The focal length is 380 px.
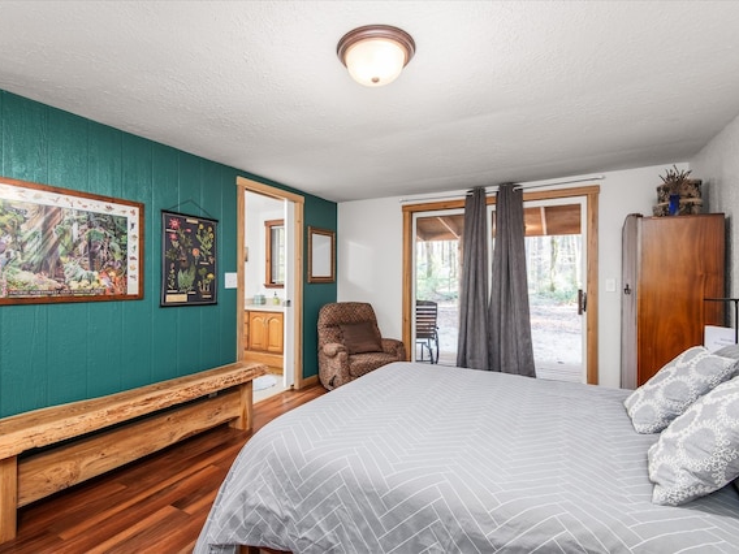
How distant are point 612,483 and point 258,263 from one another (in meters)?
5.53

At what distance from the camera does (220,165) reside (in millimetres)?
3481

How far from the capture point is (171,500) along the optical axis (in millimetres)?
2245

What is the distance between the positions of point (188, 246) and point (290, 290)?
1571mm

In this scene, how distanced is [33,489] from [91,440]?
0.34 m

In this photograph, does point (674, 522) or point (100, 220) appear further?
point (100, 220)

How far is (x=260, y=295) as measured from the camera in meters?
5.88

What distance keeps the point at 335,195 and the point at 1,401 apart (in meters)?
3.69

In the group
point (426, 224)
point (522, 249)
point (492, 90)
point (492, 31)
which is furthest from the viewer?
point (426, 224)

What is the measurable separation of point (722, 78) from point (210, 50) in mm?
2648

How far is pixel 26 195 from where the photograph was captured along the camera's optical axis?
2201 mm

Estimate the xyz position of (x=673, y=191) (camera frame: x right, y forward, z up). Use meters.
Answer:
(2.32, 2.98, 0.65)

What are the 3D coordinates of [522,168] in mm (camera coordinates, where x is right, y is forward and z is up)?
(1475, 3725, 1053)

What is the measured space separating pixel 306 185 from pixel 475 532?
3.80 meters

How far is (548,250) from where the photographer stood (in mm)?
4229

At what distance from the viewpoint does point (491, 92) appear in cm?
219

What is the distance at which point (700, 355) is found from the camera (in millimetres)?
1769

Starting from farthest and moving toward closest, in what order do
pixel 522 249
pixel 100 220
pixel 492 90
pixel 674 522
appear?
pixel 522 249 > pixel 100 220 > pixel 492 90 > pixel 674 522

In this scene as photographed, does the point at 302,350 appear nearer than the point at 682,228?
No

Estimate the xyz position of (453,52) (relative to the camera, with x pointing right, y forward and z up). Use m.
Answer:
(0.39, 1.79, 1.05)

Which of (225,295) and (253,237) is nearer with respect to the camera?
(225,295)

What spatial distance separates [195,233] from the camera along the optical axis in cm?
323

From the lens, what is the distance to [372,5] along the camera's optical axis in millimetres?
1468
